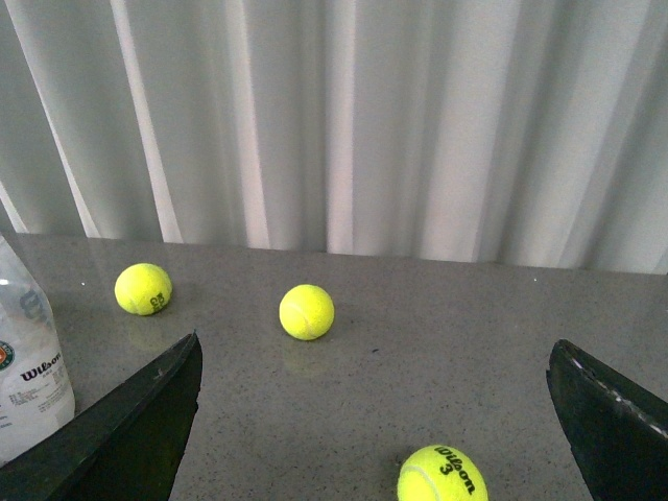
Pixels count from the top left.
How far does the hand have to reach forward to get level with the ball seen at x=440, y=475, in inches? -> 4.1
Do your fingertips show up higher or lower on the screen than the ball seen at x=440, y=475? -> higher
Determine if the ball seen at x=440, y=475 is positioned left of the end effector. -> no
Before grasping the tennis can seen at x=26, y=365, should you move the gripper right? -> no
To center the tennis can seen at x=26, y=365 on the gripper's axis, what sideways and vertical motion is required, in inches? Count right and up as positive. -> -10.1, -6.8
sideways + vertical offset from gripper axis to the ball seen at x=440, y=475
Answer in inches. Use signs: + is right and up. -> 2.7, -8.6
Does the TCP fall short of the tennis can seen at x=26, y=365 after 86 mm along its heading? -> yes
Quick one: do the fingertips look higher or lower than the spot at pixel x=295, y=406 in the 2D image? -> higher
